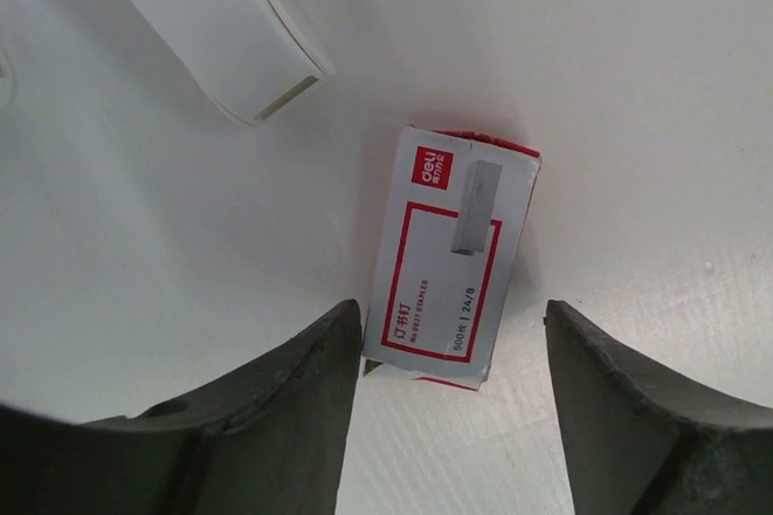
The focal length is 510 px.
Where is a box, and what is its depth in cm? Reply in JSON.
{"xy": [464, 172], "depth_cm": 13.3}
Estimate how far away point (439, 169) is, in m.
0.133
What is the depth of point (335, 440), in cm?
11.6
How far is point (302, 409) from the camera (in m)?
0.091
